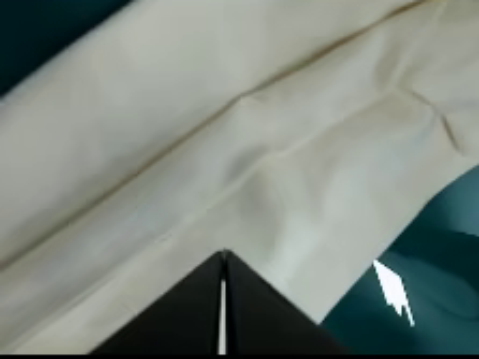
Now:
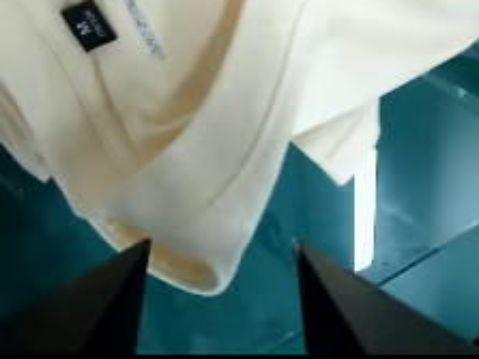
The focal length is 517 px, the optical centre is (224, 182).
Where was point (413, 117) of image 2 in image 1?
out of view
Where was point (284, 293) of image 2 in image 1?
out of view
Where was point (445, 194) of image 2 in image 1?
out of view
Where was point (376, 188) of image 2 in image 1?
out of view
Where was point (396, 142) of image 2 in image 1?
out of view
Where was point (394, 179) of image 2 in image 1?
out of view
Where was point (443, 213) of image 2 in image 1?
out of view
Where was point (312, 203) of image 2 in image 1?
out of view
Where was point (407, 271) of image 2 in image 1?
out of view
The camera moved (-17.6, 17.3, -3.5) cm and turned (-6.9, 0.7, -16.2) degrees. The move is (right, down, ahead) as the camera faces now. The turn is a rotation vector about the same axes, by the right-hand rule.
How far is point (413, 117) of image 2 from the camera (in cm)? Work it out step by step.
Match in image 1: out of view, so can't triangulate
Depth ≈ 35.4 cm
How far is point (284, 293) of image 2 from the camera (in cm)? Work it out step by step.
Match in image 1: out of view, so can't triangulate
Depth ≈ 35.9 cm
